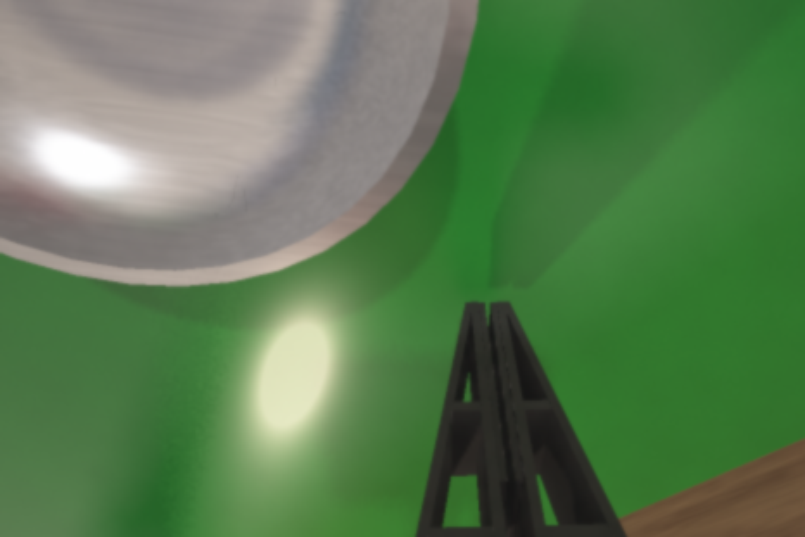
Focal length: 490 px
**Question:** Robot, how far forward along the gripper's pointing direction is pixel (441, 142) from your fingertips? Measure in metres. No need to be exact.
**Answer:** 0.01 metres.

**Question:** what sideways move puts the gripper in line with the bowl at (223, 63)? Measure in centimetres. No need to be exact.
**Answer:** 4 centimetres left.

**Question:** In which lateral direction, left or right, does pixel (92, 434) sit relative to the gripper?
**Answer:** Left.

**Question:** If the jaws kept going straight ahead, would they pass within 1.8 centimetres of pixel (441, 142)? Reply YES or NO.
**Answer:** NO.

